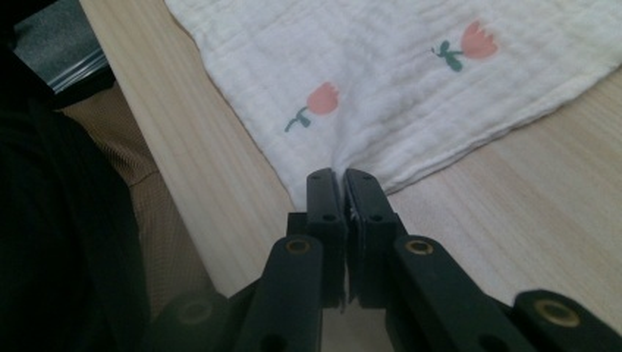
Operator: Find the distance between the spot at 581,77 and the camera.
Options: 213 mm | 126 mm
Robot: 126 mm
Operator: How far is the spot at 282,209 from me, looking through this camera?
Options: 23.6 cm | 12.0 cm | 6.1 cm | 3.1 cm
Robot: 12.0 cm
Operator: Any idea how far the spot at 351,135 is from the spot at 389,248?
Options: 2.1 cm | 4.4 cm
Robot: 4.4 cm
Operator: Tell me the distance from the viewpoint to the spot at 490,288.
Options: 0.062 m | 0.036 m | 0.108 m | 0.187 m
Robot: 0.108 m
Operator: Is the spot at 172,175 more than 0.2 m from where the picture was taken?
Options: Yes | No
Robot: No
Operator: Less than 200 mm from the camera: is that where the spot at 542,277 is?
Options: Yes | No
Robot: Yes
